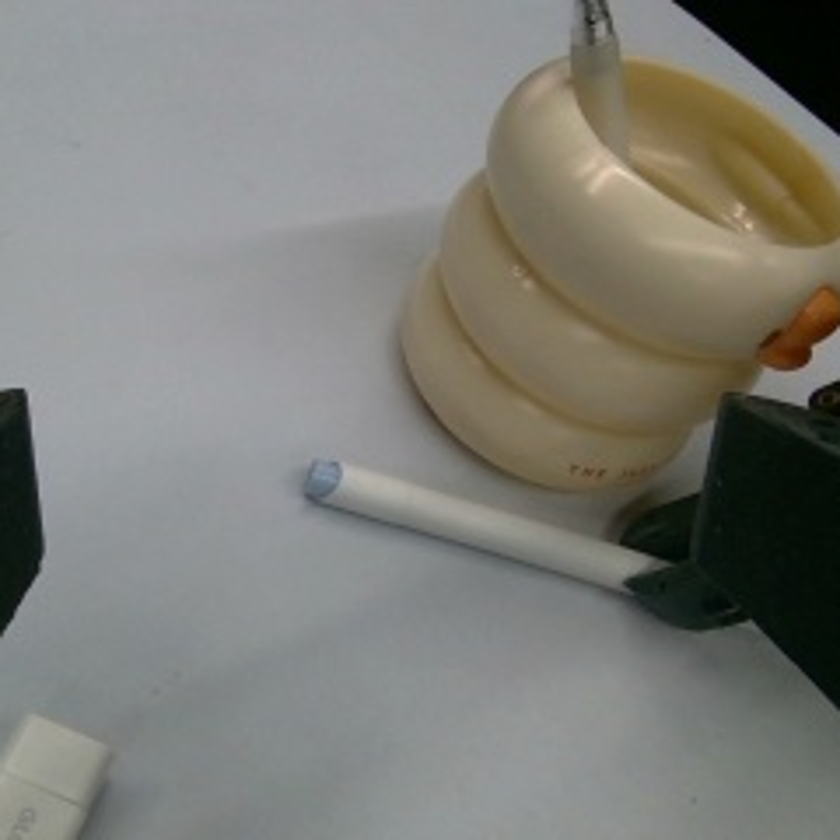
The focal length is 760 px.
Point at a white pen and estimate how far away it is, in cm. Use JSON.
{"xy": [341, 484], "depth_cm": 21.0}
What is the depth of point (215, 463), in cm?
21.3
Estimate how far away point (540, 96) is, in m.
0.189
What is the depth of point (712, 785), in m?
0.197
